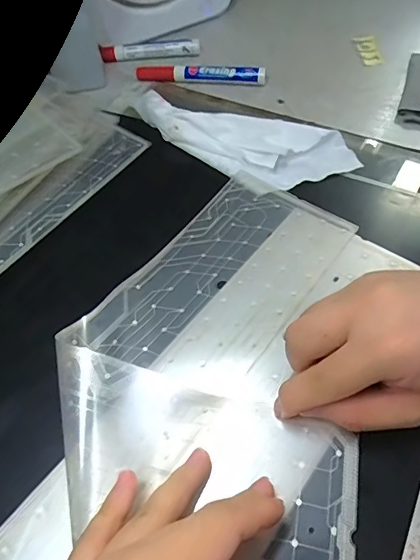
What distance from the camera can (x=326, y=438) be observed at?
24.6cm

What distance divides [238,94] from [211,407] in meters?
0.340

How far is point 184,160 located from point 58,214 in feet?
0.410

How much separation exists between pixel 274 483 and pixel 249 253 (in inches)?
6.33

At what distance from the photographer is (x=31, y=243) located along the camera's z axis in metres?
0.331

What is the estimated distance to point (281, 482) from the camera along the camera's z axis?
0.235 m

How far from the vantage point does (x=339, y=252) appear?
1.053 feet

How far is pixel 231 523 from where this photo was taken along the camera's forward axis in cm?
18.2

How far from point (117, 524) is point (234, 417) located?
0.278 ft

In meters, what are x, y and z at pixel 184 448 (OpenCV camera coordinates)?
(-0.015, 0.096, 0.250)

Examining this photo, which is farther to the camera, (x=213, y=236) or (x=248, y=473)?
(x=213, y=236)

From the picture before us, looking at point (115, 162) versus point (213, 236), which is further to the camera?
point (115, 162)

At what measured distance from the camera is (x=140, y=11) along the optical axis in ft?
1.671

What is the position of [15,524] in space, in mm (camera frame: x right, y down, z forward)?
(-104, 131, 236)

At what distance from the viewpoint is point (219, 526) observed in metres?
0.179

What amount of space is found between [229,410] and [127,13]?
1.525 ft

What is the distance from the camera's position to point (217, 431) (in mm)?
255

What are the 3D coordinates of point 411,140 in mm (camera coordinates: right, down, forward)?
(183, -127, 399)

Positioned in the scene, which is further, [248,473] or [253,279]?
[253,279]

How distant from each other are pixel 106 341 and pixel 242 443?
110mm

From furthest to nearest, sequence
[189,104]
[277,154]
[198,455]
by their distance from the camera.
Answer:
[189,104], [277,154], [198,455]

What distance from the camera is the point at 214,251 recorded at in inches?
13.19

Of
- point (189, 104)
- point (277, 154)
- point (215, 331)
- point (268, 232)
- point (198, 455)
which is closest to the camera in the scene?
point (198, 455)
